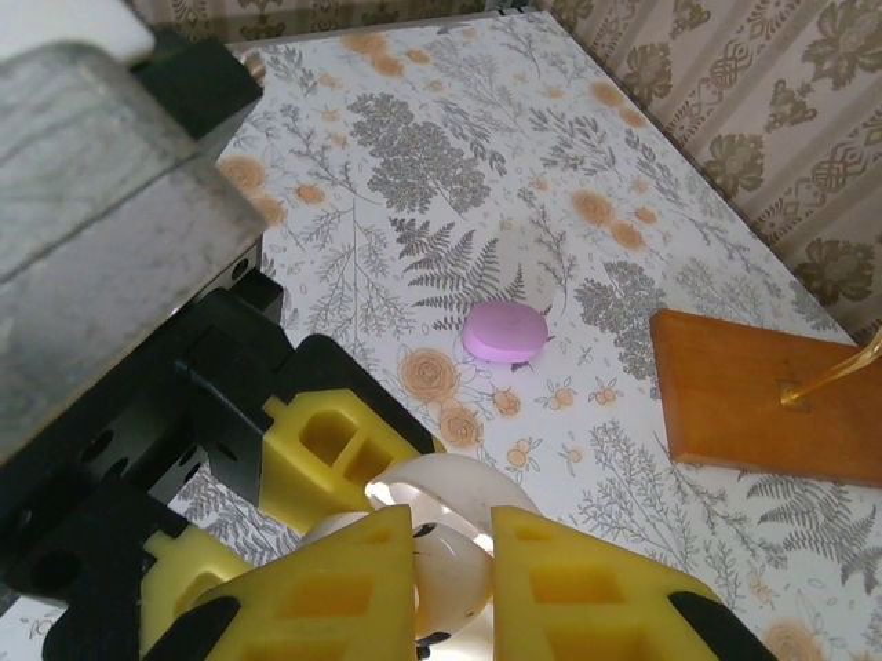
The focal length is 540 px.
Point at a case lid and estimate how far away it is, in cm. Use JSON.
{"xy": [448, 482], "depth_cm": 9.9}
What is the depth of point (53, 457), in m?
0.084
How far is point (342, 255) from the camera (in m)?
0.403
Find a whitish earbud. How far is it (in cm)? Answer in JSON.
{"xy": [458, 585], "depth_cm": 9.3}
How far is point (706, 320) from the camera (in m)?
0.434
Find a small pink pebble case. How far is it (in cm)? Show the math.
Location: (503, 332)
Edge pixels: (465, 324), (547, 339)
Span in pixels = √((547 - 465)² + (339 - 324)²) = 83 px
Real span ≈ 6.0 cm
Distance = focal length · real span / span in pixels = 540 · 6.0 / 83 = 39.0 cm
